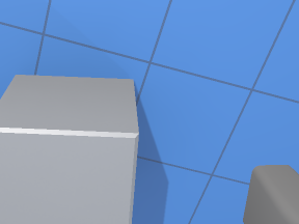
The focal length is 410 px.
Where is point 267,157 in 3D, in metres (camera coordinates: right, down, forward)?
(0.045, 0.017, 0.165)

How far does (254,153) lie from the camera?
0.537 feet

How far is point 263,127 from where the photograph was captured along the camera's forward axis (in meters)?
0.159

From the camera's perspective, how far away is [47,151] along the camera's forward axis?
10.9cm

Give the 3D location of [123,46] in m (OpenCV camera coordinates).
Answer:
(-0.009, -0.023, 0.141)

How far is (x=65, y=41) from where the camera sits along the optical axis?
139mm

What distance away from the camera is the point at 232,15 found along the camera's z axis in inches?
5.50

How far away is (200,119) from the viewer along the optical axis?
0.156 meters

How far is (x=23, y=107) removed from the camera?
11.8cm

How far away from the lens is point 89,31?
0.138 metres

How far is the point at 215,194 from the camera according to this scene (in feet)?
0.561
